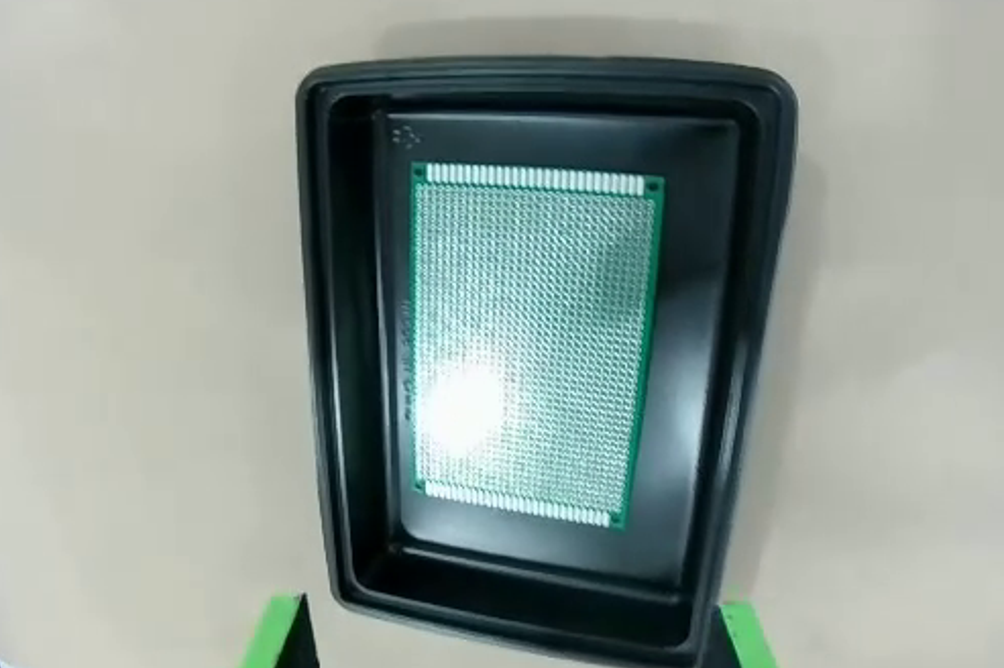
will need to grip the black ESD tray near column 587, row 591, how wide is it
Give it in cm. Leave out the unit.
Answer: 13.3
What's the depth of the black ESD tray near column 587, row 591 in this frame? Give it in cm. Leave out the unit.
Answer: 25.9
